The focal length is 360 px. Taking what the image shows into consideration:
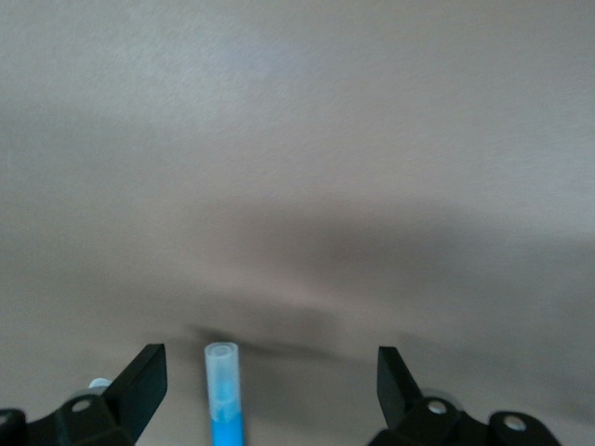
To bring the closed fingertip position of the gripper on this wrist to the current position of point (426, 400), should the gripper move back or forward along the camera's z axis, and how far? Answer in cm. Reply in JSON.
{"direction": "back", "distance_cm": 5.6}

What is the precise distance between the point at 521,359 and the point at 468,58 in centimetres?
14.2

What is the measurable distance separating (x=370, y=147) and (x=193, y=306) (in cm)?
11.0

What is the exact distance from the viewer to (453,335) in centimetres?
17.2

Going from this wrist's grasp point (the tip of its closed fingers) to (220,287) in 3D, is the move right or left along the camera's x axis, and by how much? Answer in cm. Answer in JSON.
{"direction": "left", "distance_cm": 2.6}

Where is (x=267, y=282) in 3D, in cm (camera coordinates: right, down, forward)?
(-1.5, 2.7, 16.9)

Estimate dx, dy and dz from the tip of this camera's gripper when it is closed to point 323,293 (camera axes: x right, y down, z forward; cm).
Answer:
(2.2, -2.7, 0.5)

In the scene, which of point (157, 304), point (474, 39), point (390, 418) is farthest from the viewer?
point (157, 304)

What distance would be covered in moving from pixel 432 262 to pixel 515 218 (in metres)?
0.041

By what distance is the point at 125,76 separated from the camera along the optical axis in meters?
0.154

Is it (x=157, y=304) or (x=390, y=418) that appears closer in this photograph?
(x=390, y=418)

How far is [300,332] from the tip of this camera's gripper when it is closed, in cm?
1.7

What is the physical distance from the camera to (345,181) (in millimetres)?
160

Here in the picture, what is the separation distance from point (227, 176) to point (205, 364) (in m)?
0.094

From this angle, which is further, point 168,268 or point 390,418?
point 168,268

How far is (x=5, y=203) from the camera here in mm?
165

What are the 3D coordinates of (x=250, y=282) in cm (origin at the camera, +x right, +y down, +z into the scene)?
(-2.3, 2.7, 16.9)

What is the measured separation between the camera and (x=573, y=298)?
0.167 meters

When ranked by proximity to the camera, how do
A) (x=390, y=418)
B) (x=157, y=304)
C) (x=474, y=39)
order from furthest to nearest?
(x=157, y=304)
(x=474, y=39)
(x=390, y=418)

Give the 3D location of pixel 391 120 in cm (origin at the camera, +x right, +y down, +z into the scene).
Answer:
(4.0, -4.5, 15.4)

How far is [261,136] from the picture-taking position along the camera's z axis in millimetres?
157

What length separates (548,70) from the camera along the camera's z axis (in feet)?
0.489

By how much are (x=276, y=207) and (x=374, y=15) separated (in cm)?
9.0

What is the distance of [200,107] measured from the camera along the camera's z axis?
0.509ft

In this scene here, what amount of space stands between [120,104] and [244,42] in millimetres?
61

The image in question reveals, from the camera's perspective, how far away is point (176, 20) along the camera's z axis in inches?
5.87
